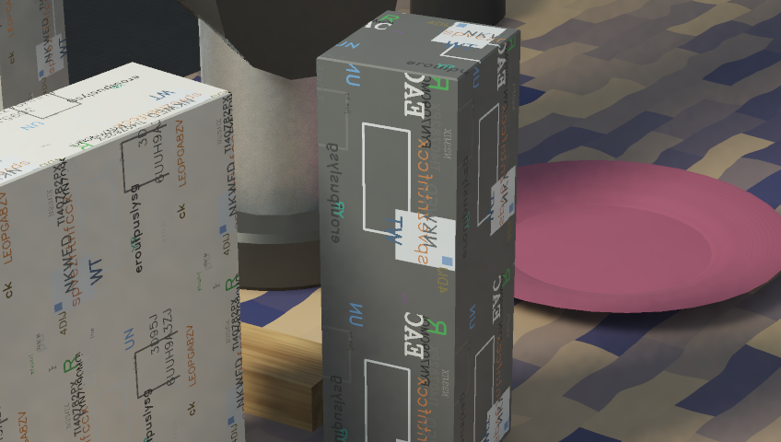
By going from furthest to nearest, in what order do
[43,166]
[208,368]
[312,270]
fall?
[312,270] → [208,368] → [43,166]

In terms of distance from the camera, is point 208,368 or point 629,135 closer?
point 208,368

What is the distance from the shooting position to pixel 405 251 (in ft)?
2.84

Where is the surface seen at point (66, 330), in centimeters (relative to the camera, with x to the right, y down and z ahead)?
(-13.2, 4.4, 80.6)

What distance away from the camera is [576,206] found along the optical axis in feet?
3.95

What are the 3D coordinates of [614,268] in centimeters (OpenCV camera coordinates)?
(12.7, 2.7, 112.5)

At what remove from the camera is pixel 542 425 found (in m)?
0.97

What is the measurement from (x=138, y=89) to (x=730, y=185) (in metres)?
0.48

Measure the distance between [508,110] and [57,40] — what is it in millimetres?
397

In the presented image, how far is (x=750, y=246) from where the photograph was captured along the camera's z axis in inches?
44.66

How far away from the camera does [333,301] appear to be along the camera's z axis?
894mm

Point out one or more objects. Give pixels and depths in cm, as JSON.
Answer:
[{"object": "box", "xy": [418, 229], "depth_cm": 86.0}]

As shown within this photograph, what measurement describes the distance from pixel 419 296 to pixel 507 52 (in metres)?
0.11

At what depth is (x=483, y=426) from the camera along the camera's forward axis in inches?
36.58

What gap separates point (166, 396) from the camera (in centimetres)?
86.6

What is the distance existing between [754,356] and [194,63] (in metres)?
2.45

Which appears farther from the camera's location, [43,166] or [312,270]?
[312,270]

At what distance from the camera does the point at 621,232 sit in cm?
116.9
